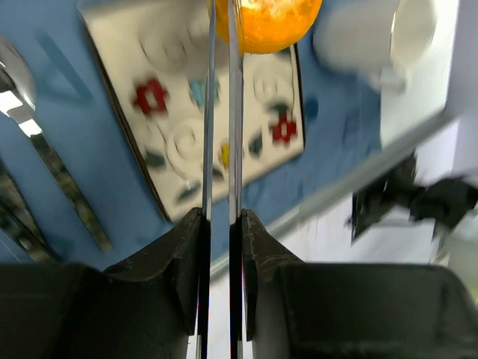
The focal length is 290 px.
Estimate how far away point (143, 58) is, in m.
0.26
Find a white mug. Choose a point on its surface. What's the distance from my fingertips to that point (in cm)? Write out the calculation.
Where the fingertips would meet: at (222, 215), depth ≈ 14.9 cm
White mug: at (379, 39), depth ≈ 29.1 cm
Forward = object depth − fingertip depth = 29.1 − 14.9 = 14.2 cm
Right of the fingertips ≈ 15.1 cm
Down from the fingertips ≈ -16.0 cm
Total distance = √(forward² + right² + down²) = √(14.2² + 15.1² + (-16.0)²) = 26.2 cm
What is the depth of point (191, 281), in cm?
11.1
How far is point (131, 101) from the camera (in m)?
0.26
